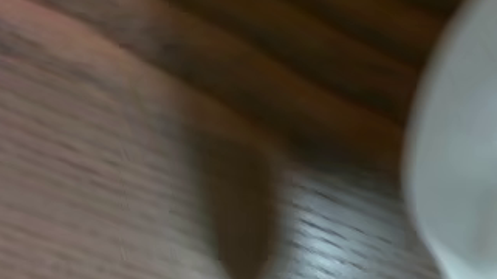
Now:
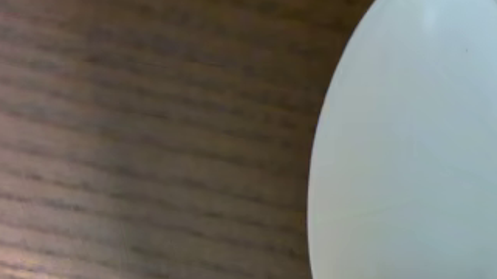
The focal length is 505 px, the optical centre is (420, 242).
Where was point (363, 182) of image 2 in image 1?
out of view
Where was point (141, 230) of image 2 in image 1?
out of view
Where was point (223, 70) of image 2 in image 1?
out of view
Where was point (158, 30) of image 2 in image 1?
out of view
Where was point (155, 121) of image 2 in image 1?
out of view
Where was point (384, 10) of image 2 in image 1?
out of view
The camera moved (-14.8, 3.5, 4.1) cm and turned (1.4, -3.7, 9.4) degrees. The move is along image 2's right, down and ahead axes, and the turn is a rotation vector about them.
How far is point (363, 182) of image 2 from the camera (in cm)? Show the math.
In image 1: out of view, so can't triangulate
Depth by eye ≈ 7.5 cm
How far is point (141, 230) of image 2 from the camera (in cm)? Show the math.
In image 1: out of view, so can't triangulate
Depth by eye ≈ 8.0 cm
